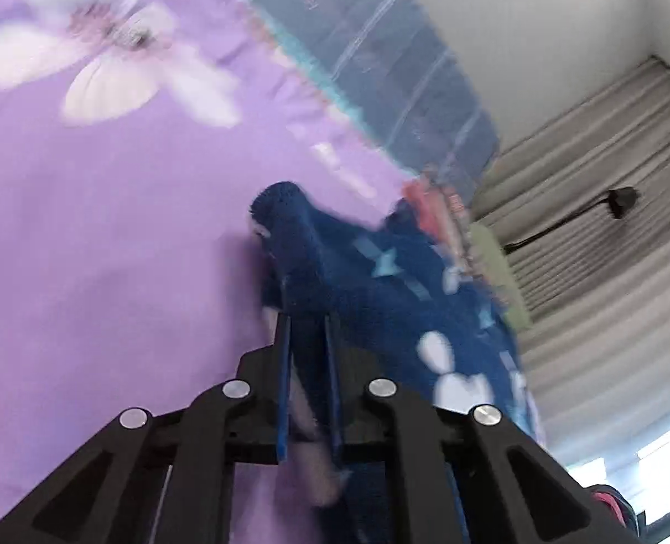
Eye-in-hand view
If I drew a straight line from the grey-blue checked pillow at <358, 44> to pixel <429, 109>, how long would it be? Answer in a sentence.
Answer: The distance separating the grey-blue checked pillow at <358, 44> and pixel <429, 109> is roughly 39.7cm.
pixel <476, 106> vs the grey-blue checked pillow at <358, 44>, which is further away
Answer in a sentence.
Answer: Between pixel <476, 106> and the grey-blue checked pillow at <358, 44>, the greater distance from the camera belongs to pixel <476, 106>.
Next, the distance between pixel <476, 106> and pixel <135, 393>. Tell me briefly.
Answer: The estimated distance from pixel <135, 393> to pixel <476, 106> is 146.2cm.
